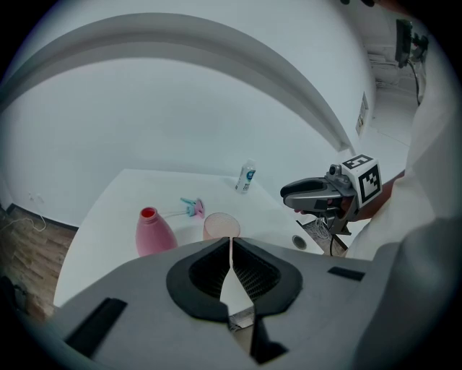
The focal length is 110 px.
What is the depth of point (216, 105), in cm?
48.9
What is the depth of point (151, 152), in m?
0.489
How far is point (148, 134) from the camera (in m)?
0.439
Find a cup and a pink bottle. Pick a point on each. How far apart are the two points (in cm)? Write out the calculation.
Cup: at (220, 225), depth ≈ 21.3 cm
Pink bottle: at (154, 233), depth ≈ 12.5 cm
Offset in the image plane ≈ 8.5 cm
Depth offset = 21.3 − 12.5 = 8.8 cm
Straight-line distance = √(offset in the image plane² + depth offset²) = √(8.5² + 8.8²) = 12.2 cm
